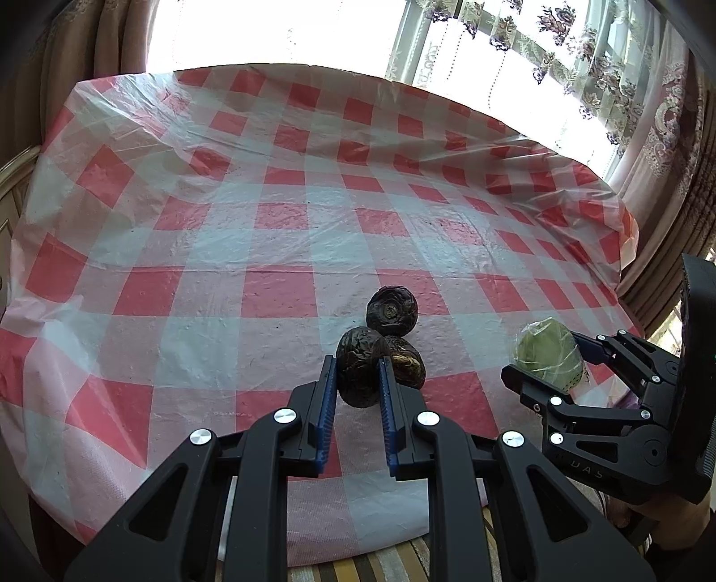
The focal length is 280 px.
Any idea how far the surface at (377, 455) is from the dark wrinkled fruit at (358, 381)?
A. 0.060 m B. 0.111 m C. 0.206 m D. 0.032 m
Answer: A
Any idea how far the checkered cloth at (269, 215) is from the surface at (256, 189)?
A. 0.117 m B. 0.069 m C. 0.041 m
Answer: B
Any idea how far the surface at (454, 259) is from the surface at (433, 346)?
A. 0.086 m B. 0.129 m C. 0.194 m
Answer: B
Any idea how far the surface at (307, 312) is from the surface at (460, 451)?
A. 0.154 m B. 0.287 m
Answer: A
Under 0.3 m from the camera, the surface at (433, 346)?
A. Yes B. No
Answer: A
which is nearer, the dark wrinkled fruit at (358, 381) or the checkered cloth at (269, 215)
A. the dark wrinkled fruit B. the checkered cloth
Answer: A
